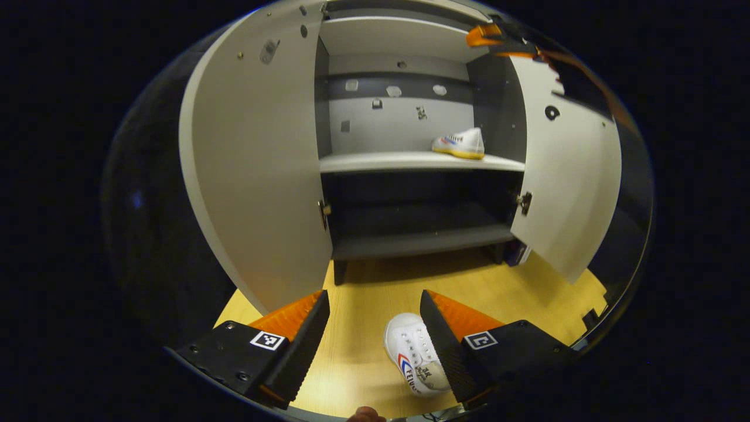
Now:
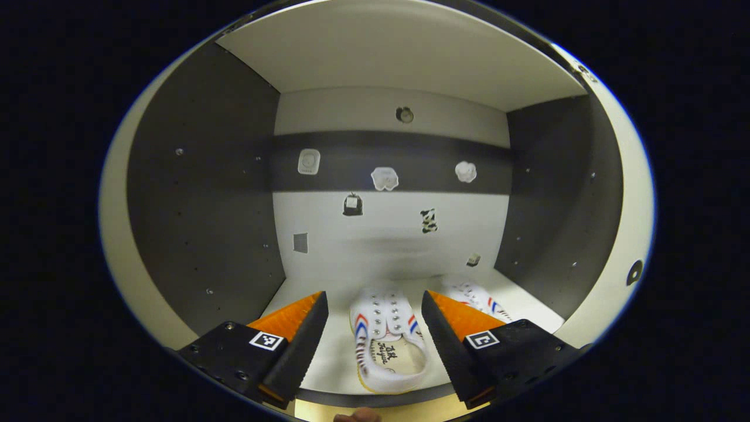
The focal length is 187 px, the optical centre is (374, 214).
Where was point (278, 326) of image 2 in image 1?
on the gripper
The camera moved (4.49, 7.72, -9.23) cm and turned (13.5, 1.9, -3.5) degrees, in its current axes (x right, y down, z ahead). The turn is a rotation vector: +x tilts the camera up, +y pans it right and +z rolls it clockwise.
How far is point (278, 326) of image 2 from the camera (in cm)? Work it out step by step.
Same point in image 1: it moves with the camera, so can't triangulate
Depth ~ 8.3 cm
